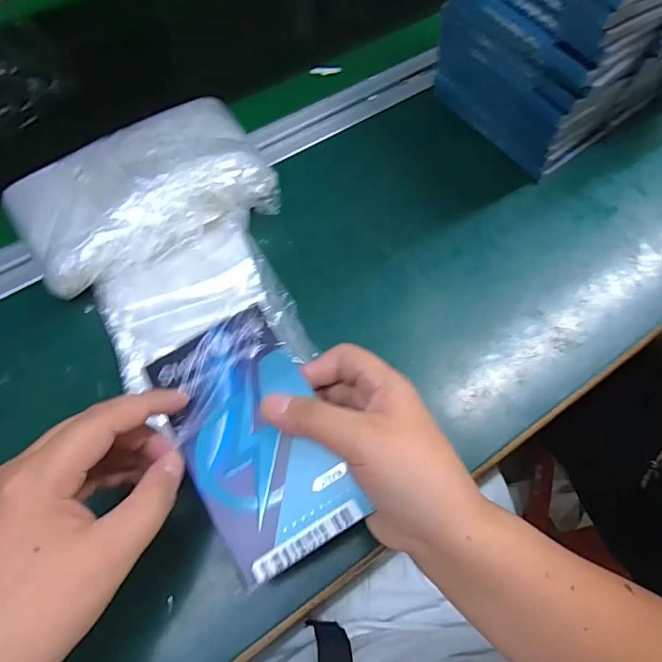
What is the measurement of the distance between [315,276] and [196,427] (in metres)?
0.154

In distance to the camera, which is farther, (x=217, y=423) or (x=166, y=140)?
(x=166, y=140)

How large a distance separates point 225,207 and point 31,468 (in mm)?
236

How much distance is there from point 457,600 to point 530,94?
35.0 centimetres

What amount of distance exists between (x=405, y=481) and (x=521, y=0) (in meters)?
0.332

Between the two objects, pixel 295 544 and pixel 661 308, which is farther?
pixel 661 308

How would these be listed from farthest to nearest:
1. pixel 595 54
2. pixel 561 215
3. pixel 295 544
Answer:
pixel 561 215
pixel 595 54
pixel 295 544

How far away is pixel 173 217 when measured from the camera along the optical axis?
35.6 cm

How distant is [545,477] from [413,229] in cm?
70.8

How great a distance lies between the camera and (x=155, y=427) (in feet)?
0.848

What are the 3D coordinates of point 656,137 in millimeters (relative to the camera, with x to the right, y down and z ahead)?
(304, -181, 457)

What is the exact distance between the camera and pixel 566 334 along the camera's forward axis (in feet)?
1.190

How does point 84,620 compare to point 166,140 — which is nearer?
point 84,620

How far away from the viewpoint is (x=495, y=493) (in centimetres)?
46.6

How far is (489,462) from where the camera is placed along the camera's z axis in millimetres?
325

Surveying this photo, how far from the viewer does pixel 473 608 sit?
251 millimetres

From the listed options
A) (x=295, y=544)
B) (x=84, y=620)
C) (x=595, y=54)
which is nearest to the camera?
(x=84, y=620)

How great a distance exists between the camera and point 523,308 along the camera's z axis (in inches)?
14.77

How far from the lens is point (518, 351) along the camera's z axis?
35.7 cm

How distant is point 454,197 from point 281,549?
30.6 cm

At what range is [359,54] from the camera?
1.632 feet

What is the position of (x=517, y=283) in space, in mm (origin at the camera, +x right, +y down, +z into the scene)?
(146, -37, 383)

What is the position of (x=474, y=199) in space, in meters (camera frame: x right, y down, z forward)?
(0.122, -0.112, 0.413)
